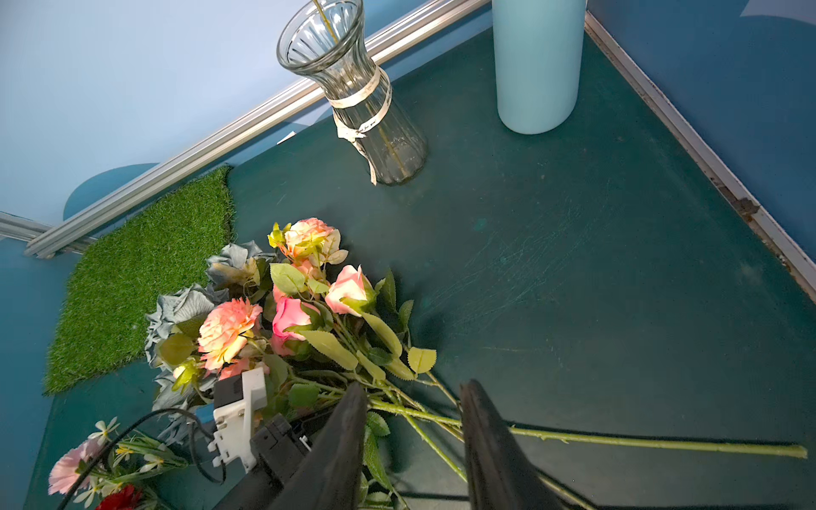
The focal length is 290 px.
Q1. If you cut out the pink rose at (352, 287) and the light-blue vase at (536, 27) and pasted them in a row keeping their left-to-right order, which would be leftmost, the pink rose at (352, 287) or the light-blue vase at (536, 27)?
A1. the pink rose

Q2. If a waterline drawn on the image rose steadily from its bottom edge, which of the light-blue vase at (536, 27) or the pink rose at (352, 287) would it reach last?
A2. the light-blue vase

Q3. Scanning this image right to left, as in Arabic, would you reach the stem at (746, 449) after or before the centre?
A3. before

Q4. Which way, left or right, would I slide the gripper in a photo edit to move it away from the pink flower at (233, 317)?
A4. right

Q5. In the camera image, if the gripper moves a little to the right, is it moving toward or away from the light-blue vase at (536, 27)?
A5. toward

Q6. If the pink flower at (233, 317) stays put and the stem at (746, 449) is nudged sideways toward it, is the stem at (746, 449) nudged left or right?
A6. left

